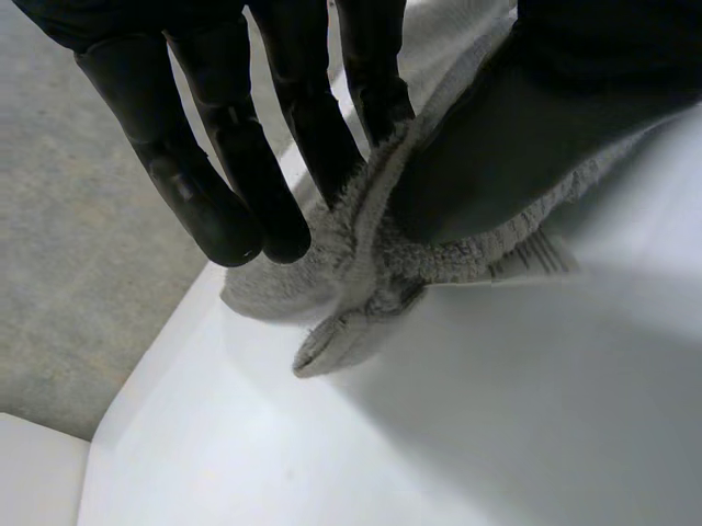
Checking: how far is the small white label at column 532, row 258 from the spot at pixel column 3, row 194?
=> 571 mm.
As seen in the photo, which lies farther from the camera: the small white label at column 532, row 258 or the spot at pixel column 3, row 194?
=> The spot at pixel column 3, row 194.
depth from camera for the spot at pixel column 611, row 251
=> 137 mm.
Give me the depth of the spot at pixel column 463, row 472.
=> 133 mm.
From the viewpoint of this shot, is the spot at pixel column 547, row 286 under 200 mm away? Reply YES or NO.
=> YES.
